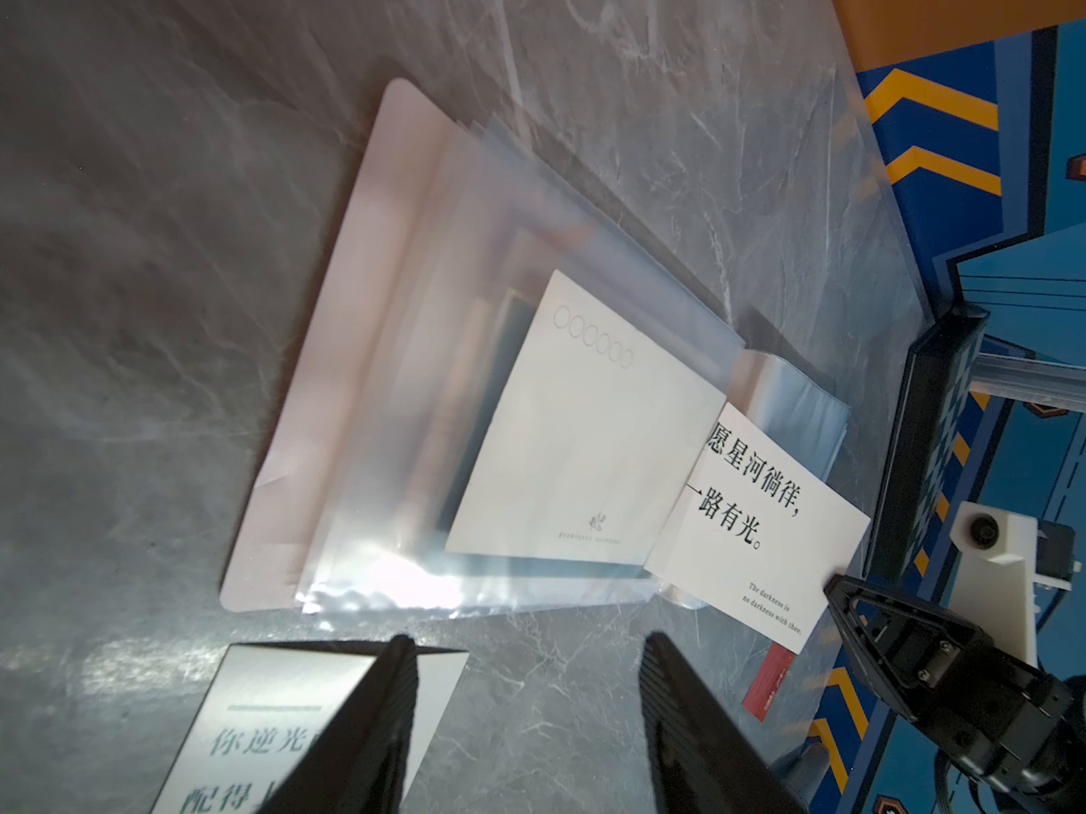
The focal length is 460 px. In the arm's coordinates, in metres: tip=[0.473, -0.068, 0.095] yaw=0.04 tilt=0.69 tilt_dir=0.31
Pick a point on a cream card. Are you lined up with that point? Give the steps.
Cream card: at (277, 690)
Going straight down, the gripper lands at: (394, 510)
Offset right in the picture ~ -0.040 m
Offset up in the picture ~ -0.046 m
Picture right, in the arm's axes = (cos(yaw), sin(yaw)) = (cos(0.04), sin(0.04)) = (0.999, 0.040)
Picture up, in the arm's axes = (-sin(yaw), cos(yaw)) = (-0.040, 0.999)
Move = offset right * picture right + offset up * picture up = -0.040 * (0.999, 0.040) + (-0.046) * (-0.040, 0.999) = (-0.038, -0.048) m
New position = tip + move = (0.473, -0.068) + (-0.038, -0.048) = (0.435, -0.116) m
Distance to move = sqrt((-0.038)**2 + (-0.048)**2) = 0.061 m
Lined up (within 0.02 m)? 0.061 >= 0.02, so no
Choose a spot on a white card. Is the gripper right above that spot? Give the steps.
White card: at (761, 532)
Going straight down, the gripper lands at: (394, 510)
Offset right in the picture ~ 0.201 m
Offset up in the picture ~ -0.070 m
Picture right, in the arm's axes = (cos(yaw), sin(yaw)) = (cos(0.04), sin(0.04)) = (0.999, 0.040)
Picture up, in the arm's axes = (-sin(yaw), cos(yaw)) = (-0.040, 0.999)
Move = offset right * picture right + offset up * picture up = 0.201 * (0.999, 0.040) + (-0.070) * (-0.040, 0.999) = (0.204, -0.062) m
New position = tip + move = (0.473, -0.068) + (0.204, -0.062) = (0.677, -0.130) m
Distance to move = sqrt(0.204**2 + (-0.062)**2) = 0.213 m
Lined up (within 0.02 m)? 0.213 >= 0.02, so no
